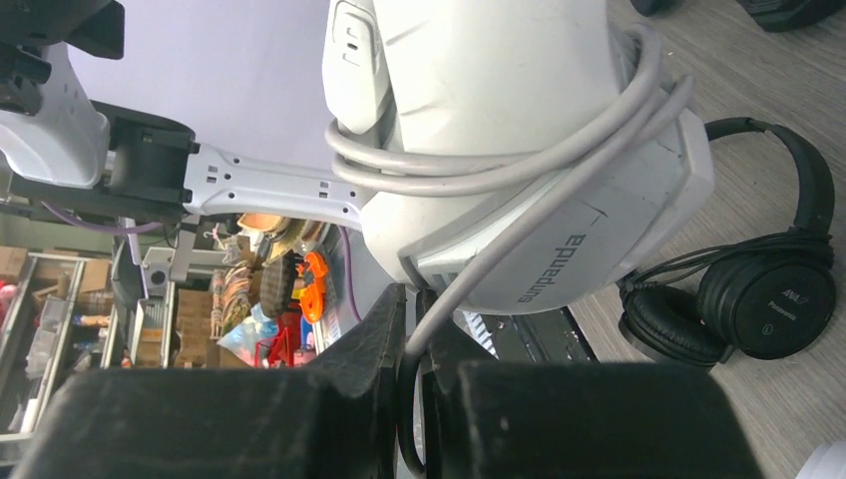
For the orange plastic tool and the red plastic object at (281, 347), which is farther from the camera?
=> the red plastic object
